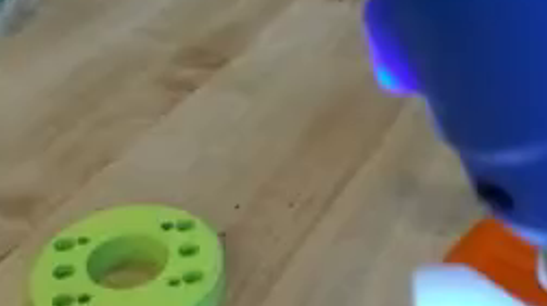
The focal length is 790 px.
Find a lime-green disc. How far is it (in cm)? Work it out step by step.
Location: (126, 281)
Edge pixels: (31, 282), (222, 282)
Size in pixels = 222 - 31 = 191 px
Real size ≈ 8.8 cm
Depth = focal length × real size / size in pixels = 790 × 8.8 / 191 = 36.4 cm
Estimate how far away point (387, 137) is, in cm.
50.8
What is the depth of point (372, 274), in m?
0.409
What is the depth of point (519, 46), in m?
0.103
